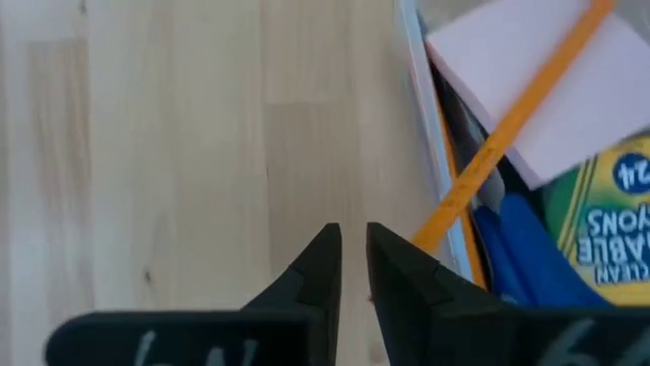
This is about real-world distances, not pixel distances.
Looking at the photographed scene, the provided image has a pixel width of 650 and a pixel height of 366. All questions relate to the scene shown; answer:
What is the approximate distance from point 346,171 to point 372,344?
86 millimetres

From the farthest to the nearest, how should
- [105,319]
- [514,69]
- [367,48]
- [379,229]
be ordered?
[367,48]
[514,69]
[379,229]
[105,319]

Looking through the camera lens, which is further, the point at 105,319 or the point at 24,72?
the point at 24,72

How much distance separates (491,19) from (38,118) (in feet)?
0.755

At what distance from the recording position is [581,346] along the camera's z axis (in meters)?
0.036

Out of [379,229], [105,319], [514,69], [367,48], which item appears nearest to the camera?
[105,319]

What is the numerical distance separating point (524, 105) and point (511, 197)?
1.48 inches

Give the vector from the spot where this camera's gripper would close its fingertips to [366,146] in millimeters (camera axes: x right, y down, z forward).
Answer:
(11, -37, 54)

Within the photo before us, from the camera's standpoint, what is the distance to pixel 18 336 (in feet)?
0.571

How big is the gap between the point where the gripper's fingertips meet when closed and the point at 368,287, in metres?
0.063

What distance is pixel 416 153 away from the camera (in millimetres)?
161

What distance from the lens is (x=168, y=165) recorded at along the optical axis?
0.170 meters

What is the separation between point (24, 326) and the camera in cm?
17.4

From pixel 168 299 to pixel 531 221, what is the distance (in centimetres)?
17.3

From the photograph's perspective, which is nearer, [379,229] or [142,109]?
[379,229]

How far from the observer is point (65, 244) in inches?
6.81

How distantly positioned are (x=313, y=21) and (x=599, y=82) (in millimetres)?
128

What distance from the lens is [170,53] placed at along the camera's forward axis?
0.559 ft

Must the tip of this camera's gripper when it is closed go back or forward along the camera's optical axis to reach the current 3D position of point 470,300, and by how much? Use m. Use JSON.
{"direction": "back", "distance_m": 0.049}

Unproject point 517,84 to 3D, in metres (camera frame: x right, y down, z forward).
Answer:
(0.080, -0.041, 0.134)

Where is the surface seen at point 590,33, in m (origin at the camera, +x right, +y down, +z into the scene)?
(0.112, -0.063, 0.136)

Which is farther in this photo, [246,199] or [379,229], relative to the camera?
[246,199]

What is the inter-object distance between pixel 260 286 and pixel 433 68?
132mm

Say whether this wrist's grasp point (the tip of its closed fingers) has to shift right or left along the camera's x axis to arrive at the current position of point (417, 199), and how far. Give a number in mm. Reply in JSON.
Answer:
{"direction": "right", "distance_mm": 36}

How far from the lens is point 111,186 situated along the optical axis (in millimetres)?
172

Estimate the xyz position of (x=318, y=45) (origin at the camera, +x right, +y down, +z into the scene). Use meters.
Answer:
(-0.002, -0.070, 0.165)

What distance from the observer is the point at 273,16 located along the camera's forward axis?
0.548 ft
